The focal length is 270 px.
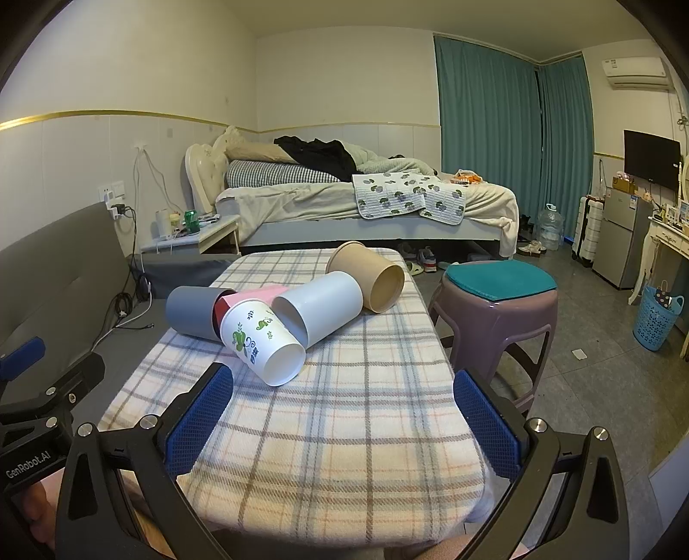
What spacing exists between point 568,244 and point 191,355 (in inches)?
147.01

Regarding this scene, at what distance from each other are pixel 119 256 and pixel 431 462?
44.79 inches

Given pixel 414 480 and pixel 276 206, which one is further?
pixel 276 206

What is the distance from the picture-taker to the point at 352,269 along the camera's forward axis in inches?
14.01

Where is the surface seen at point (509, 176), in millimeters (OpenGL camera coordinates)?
(2113, 1445, -2689)

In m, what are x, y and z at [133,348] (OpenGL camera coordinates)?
(-0.624, -0.174, -0.592)

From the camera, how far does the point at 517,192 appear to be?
108.90 inches

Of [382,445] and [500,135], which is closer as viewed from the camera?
[382,445]

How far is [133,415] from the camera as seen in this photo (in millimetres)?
197

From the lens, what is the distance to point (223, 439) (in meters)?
0.193

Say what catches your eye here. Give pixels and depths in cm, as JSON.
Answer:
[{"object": "teal cushion", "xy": [500, 293], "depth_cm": 49.7}, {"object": "grey cup", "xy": [192, 315], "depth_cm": 30.0}, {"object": "tan cup", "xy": [368, 278], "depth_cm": 34.2}, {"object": "white cup", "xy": [321, 308], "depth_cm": 29.5}, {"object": "leaf-print cup", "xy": [263, 343], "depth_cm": 24.0}]

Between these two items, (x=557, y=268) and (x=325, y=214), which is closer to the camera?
(x=325, y=214)

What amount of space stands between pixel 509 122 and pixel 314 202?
9.511 feet

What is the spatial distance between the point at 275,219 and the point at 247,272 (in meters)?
1.065

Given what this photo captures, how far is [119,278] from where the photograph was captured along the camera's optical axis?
0.741 m

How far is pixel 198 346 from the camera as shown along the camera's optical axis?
1.031ft

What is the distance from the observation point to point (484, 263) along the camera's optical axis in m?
0.631

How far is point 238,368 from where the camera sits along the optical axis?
0.282 metres
